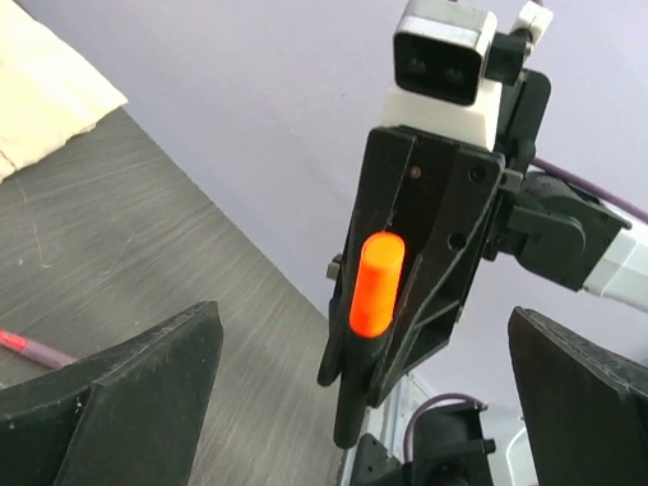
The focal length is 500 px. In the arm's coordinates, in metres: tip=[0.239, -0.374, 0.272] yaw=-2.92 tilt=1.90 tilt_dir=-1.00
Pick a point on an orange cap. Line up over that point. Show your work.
Orange cap: pixel (384, 249)
Spot straight below the gripper: below the picture
Error right in the picture ≈ 0.002 m
Error up in the picture ≈ 0.041 m
Picture right, in the arm's axes = (cos(yaw), sin(yaw)) = (cos(-2.92), sin(-2.92)) = (-0.976, -0.220)
Picture up, in the arm's axes = (-sin(yaw), cos(yaw)) = (0.220, -0.976)
Move = error right * picture right + error up * picture up = 0.002 * (-0.976, -0.220) + 0.041 * (0.220, -0.976) = (0.007, -0.040) m
Goal = tip + move = (0.239, -0.374) + (0.007, -0.040) = (0.246, -0.414) m
Length of the move = sqrt(0.007^2 + (-0.040)^2) = 0.041 m
Lined up to begin with (within 0.02 m)? 0.041 >= 0.02, so no
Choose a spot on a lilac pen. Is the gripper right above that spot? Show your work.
Lilac pen: pixel (29, 348)
Spot straight below the gripper: below the picture
Error right in the picture ≈ -0.078 m
Error up in the picture ≈ 0.146 m
Picture right, in the arm's axes = (cos(yaw), sin(yaw)) = (cos(-2.92), sin(-2.92)) = (-0.976, -0.220)
Picture up, in the arm's axes = (-sin(yaw), cos(yaw)) = (0.220, -0.976)
Move = error right * picture right + error up * picture up = -0.078 * (-0.976, -0.220) + 0.146 * (0.220, -0.976) = (0.108, -0.125) m
Goal = tip + move = (0.239, -0.374) + (0.108, -0.125) = (0.347, -0.499) m
Length of the move = sqrt(0.108^2 + (-0.125)^2) = 0.165 m
Lined up (within 0.02 m)? 0.165 >= 0.02, so no
